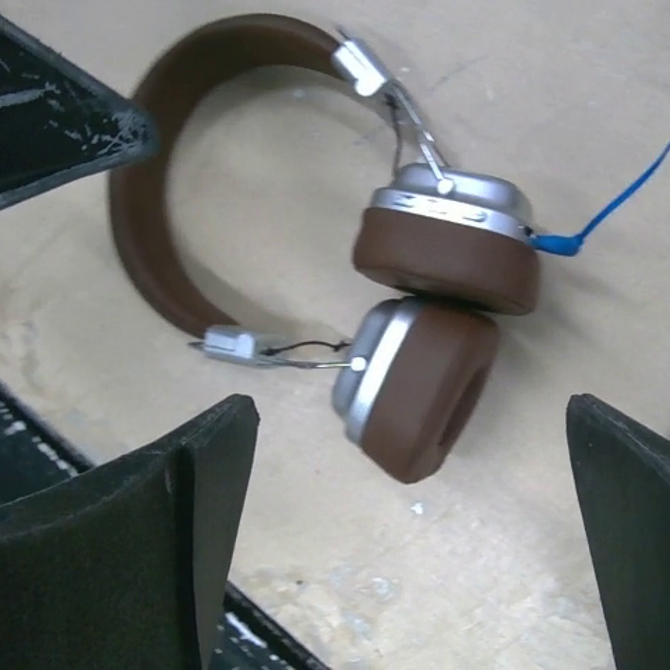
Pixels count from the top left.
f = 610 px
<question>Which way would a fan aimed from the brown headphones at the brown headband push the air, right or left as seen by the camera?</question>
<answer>Left.</answer>
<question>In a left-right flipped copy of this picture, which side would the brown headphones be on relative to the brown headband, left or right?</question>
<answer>Left.</answer>
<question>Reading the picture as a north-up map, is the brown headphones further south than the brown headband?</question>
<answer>Yes.</answer>
